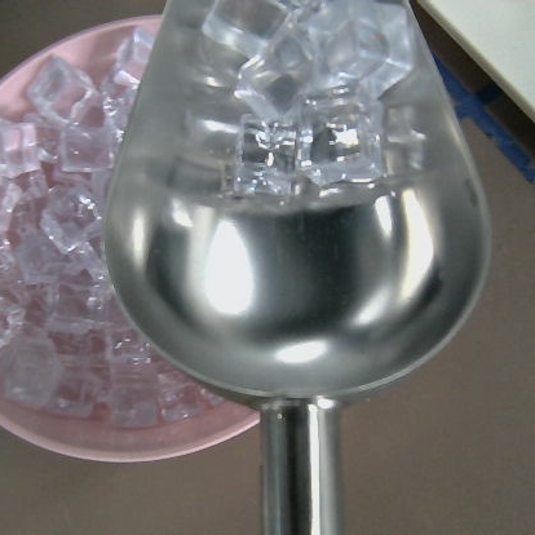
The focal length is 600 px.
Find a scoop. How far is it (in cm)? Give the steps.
Pixel: (301, 304)
Edge pixels: (124, 306), (464, 317)
Apparent span = √((464 − 124)² + (317 − 306)²) = 340 px
Physical span ≈ 7.9 cm
Distance from the camera = focal length × physical span / apparent span = 600 × 7.9 / 340 = 13.9 cm
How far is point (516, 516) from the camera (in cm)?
29.5
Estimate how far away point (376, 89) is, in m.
0.144
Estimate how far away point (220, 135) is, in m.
0.140
